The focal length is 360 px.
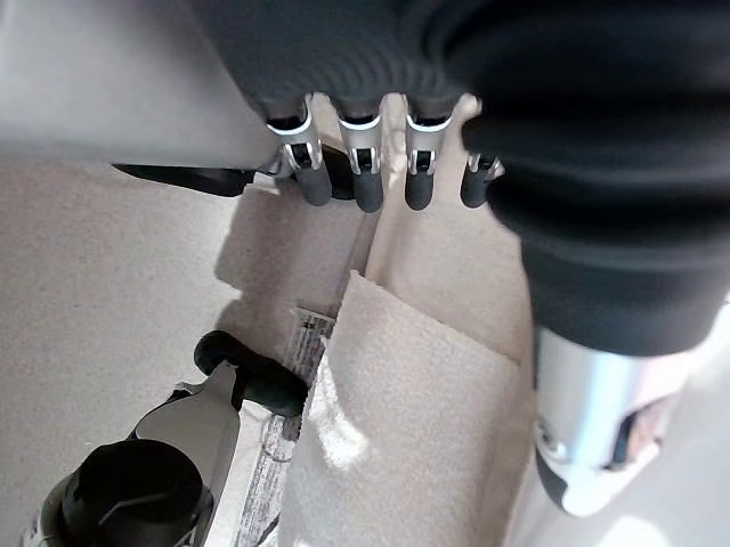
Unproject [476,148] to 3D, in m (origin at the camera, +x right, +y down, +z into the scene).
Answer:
(0.020, -0.028, 0.068)

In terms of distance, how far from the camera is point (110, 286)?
75.0 centimetres

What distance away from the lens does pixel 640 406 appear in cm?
9.8

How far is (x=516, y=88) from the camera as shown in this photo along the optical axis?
2.19 inches

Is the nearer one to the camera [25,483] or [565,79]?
[565,79]

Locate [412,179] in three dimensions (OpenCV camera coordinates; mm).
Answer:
(18, -52, 162)

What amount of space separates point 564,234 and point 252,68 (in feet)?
0.231

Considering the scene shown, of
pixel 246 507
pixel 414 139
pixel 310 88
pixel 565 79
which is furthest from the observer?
pixel 246 507

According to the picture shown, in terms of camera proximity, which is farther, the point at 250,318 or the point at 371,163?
the point at 250,318

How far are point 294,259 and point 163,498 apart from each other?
0.470 m

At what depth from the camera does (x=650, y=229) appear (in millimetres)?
58

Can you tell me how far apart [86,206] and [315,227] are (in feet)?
1.638

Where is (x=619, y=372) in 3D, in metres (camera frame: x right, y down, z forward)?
(0.062, 0.020, 0.090)

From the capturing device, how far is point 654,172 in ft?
0.169

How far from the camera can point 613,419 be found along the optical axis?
10.2 cm

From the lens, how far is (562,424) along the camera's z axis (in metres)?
0.112

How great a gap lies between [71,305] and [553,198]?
38.29 inches

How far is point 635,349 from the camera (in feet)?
0.272

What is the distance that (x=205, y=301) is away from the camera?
2.373 ft

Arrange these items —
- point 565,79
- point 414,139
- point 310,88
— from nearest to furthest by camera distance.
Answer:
point 565,79 < point 310,88 < point 414,139

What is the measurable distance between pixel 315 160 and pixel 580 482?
150 mm

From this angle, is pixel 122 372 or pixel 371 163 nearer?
pixel 371 163

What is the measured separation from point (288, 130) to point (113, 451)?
0.300 m
